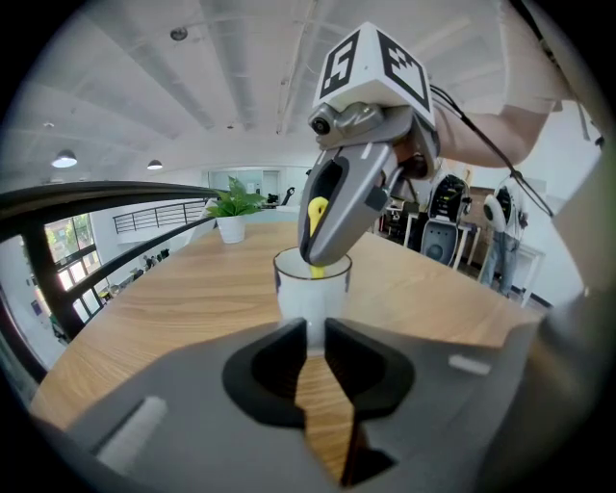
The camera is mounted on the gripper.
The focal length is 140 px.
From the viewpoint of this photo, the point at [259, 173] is 17.7ft away.
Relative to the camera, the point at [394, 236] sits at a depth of 11.5ft.
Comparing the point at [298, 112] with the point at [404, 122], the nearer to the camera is the point at [404, 122].
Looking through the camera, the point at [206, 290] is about 0.8ft away.
